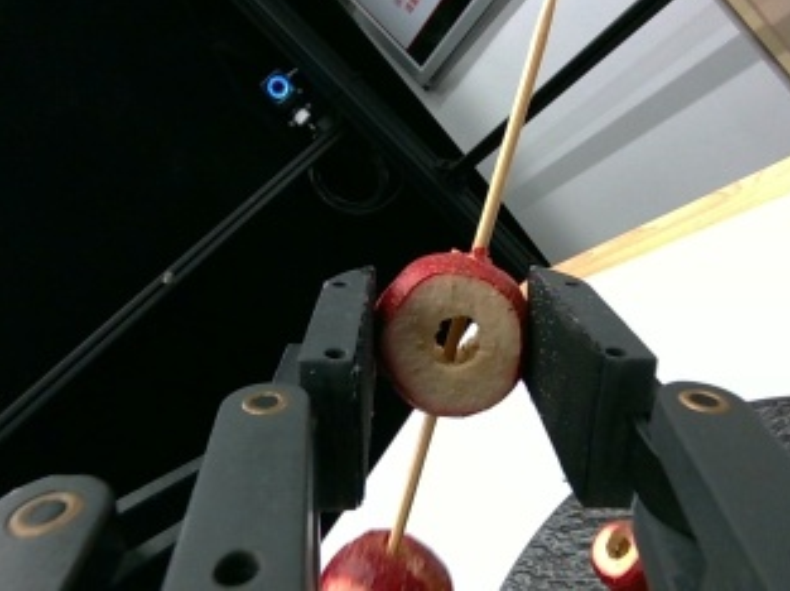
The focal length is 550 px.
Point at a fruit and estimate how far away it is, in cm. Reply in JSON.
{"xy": [450, 286], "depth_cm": 10.3}
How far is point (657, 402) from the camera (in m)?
0.07
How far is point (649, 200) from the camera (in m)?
1.57
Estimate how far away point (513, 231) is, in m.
1.82
